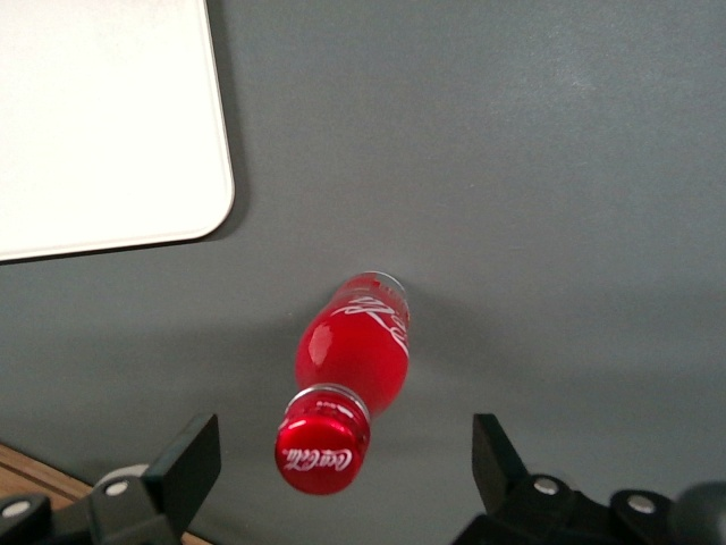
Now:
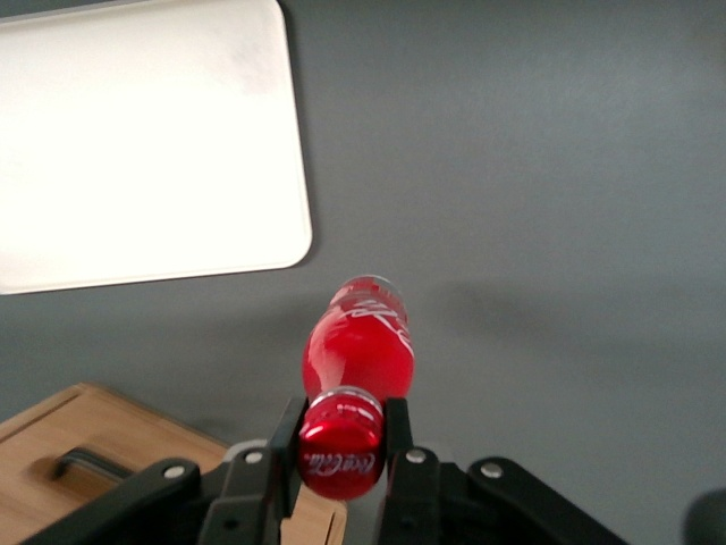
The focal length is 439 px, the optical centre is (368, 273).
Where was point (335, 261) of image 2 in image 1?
[269, 227]
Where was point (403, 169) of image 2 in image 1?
[366, 85]
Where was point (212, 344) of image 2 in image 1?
[98, 353]
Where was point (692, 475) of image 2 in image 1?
out of view
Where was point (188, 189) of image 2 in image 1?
[54, 124]
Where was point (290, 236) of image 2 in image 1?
[203, 191]
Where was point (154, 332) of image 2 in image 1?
[16, 336]
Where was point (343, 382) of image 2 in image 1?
moved
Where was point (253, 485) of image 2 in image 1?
on the gripper
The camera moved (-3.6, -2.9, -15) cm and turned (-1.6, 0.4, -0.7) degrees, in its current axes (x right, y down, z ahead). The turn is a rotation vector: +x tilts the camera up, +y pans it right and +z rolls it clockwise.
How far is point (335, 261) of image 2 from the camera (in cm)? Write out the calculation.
In image 1: (269, 227)
Lens distortion: small
Corrected for the turn = (269, 227) rotated by (1.6, -0.4, 0.7) degrees = (266, 213)
Parallax in x = 266 - 335 = -69 px
Pixels from centre = 266 - 368 = -102 px
Depth = (focal length · move right - pixels from centre · move ahead) / parallax = (439 · (-3.6) - (-102) · (-15)) / (-69) = (-1580.4 - 1530) / (-69) = -3110.4 / (-69) = 45.1 cm
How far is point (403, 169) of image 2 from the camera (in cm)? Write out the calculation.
In image 1: (366, 85)
Lens distortion: small
Corrected for the turn = (366, 85) rotated by (1.6, -0.4, 0.7) degrees = (365, 70)
Parallax in y = 70 - 169 = -99 px
Pixels from centre = 70 - 273 = -203 px
Depth = (focal length · move down - pixels from centre · move ahead) / parallax = (439 · (-2.9) - (-203) · (-15)) / (-99) = (-1273.1 - 3045) / (-99) = -4318.1 / (-99) = 43.6 cm
